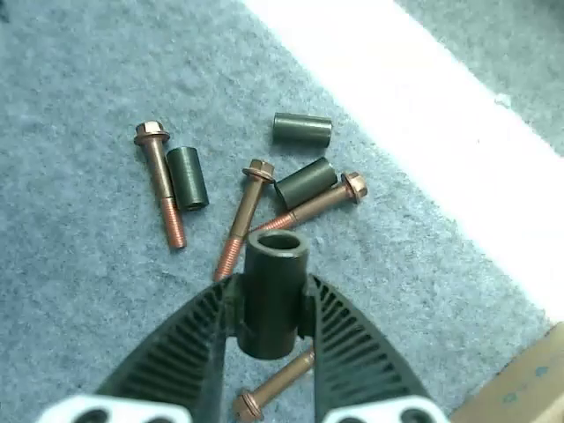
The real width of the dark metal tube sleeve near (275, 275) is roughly 1.7 cm.
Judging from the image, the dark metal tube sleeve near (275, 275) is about 4.0 cm long.
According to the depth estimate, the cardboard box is 20.1 cm from the camera.
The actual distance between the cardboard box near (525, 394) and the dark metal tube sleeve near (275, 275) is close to 16.7 cm.
